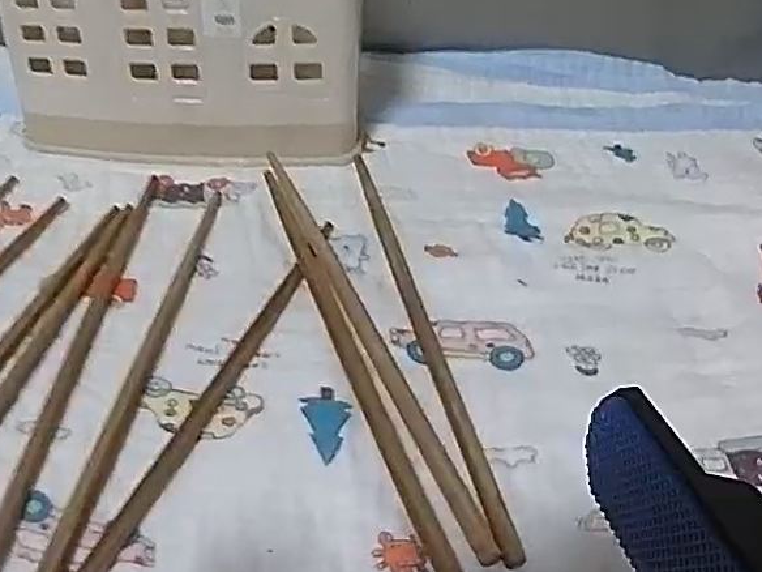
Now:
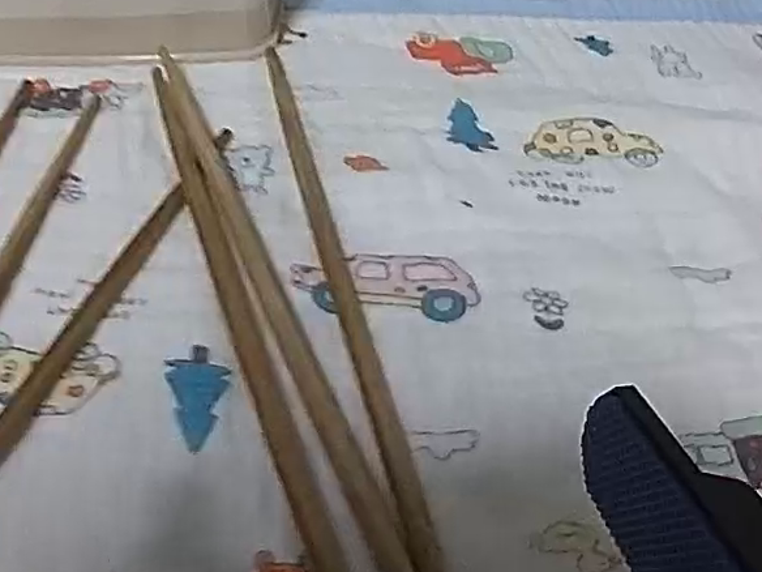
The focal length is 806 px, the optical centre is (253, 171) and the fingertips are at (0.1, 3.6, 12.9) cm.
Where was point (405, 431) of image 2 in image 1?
[483, 447]
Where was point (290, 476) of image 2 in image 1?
[400, 479]
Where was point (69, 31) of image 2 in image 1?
[188, 135]
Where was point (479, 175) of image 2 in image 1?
[530, 260]
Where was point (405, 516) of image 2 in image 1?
[487, 506]
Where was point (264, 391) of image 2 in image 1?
[377, 419]
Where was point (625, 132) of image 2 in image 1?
[645, 225]
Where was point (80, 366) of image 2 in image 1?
[230, 403]
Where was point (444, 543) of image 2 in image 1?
[516, 524]
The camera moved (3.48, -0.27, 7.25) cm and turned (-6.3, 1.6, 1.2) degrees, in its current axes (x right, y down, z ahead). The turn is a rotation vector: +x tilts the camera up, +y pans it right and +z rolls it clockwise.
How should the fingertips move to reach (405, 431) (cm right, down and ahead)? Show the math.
Same point in image 1: (483, 447)
Lens distortion: too large to triangulate
Depth by eye ≈ 20.1 cm
Right of the camera ≈ 4.0 cm
Down from the camera ≈ 6.8 cm
From the fingertips = (right, down, depth) − fingertips = (4.0, 6.8, 20.1) − (0.1, 3.6, 12.9) = (3.9, 3.2, 7.2) cm
Between the fingers? no
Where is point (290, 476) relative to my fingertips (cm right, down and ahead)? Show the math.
Same point in image 1: (400, 479)
Lens distortion: too large to triangulate
Depth by eye ≈ 19.1 cm
Right of the camera ≈ 0.9 cm
Down from the camera ≈ 7.6 cm
From the fingertips = (right, down, depth) − fingertips = (0.9, 7.6, 19.1) − (0.1, 3.6, 12.9) = (0.8, 4.0, 6.2) cm
Between the fingers? no
